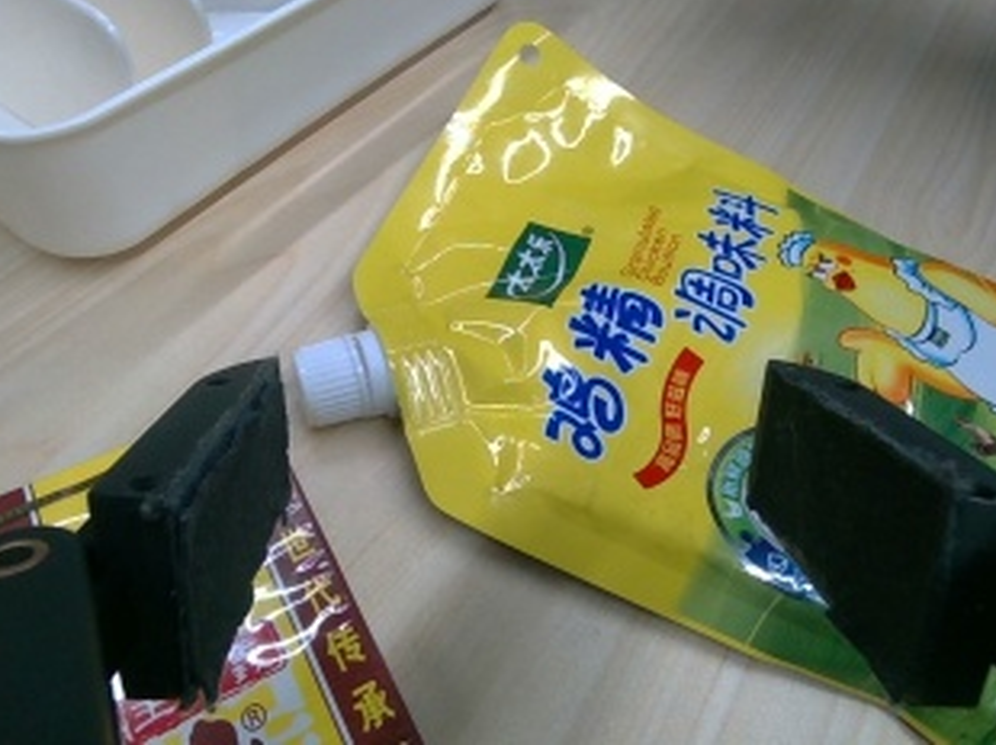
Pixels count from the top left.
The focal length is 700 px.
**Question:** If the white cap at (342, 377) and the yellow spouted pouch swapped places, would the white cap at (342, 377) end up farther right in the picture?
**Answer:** Yes.

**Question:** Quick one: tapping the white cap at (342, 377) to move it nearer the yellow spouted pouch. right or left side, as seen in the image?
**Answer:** Left.

